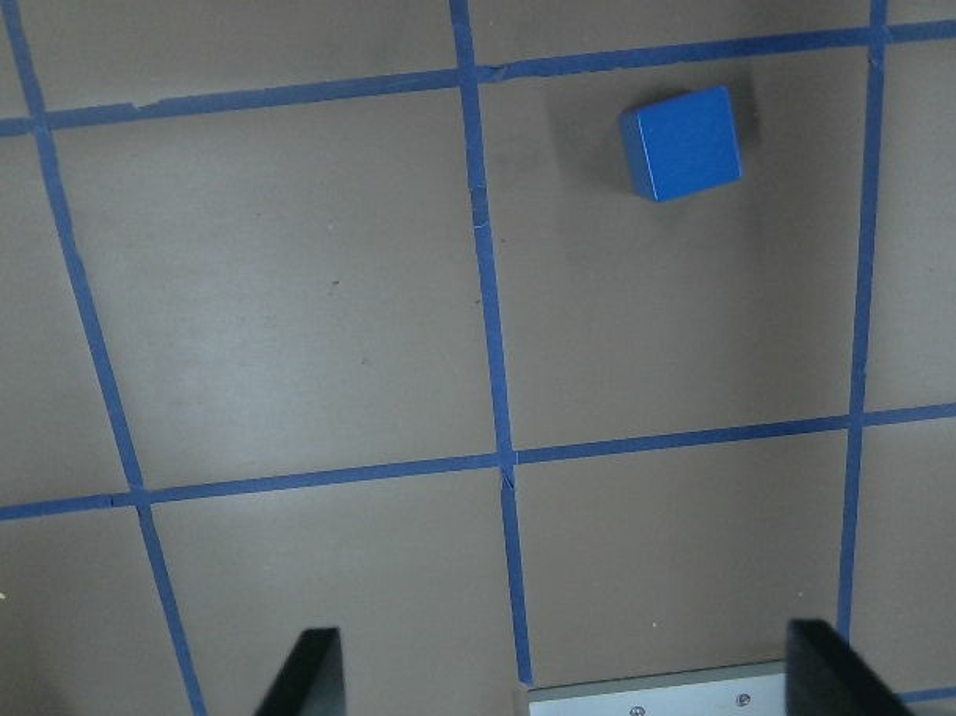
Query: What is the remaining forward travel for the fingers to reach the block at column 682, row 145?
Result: about 9.7 in
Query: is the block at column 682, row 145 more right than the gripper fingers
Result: yes
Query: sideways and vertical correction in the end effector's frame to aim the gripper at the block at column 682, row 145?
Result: right: 3.2 in and up: 6.1 in
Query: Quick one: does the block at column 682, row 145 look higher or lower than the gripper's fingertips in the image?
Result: higher
